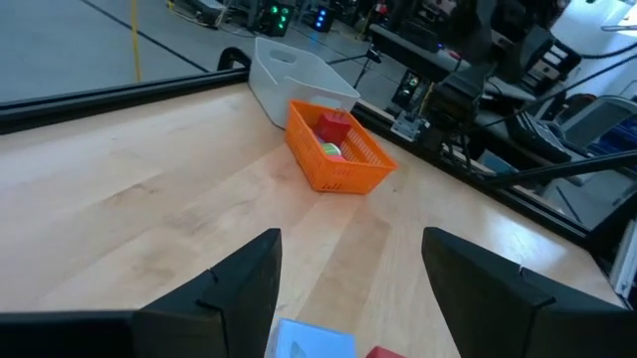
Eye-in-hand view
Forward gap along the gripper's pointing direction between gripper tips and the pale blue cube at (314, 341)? Around 6.7 centimetres.
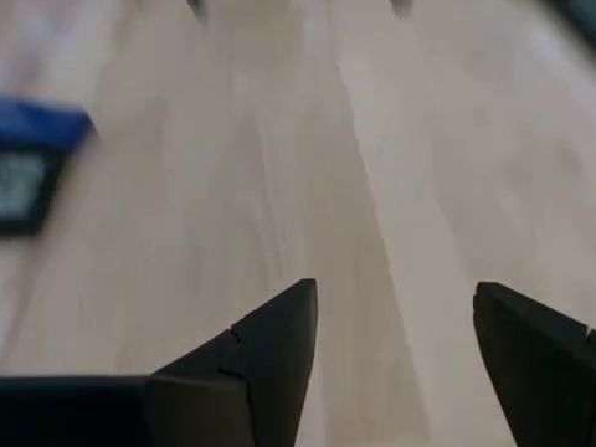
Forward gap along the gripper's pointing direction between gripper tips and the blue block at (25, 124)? Around 15.7 centimetres.
